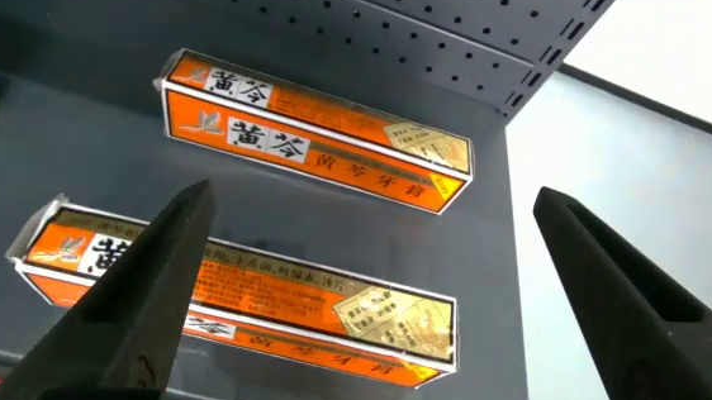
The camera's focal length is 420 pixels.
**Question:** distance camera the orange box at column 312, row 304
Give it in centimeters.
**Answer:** 18.6 cm

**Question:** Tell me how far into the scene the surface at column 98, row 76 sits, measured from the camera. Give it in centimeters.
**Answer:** 26.2 cm

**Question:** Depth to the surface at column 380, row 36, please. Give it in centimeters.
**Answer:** 33.9 cm

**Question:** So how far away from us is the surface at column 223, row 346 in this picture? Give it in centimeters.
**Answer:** 20.8 cm

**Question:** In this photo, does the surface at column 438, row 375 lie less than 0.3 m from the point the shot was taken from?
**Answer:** yes

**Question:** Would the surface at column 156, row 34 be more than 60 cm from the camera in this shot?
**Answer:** no

